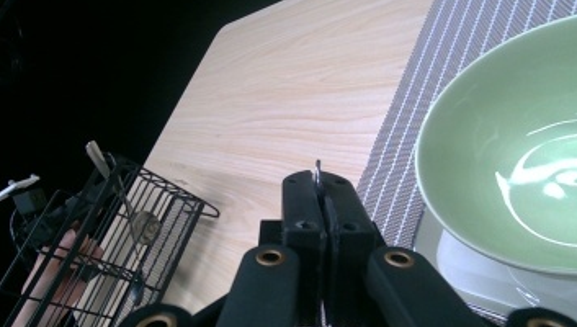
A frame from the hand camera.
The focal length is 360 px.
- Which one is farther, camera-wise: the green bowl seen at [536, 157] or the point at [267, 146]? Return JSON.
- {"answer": "point at [267, 146]"}
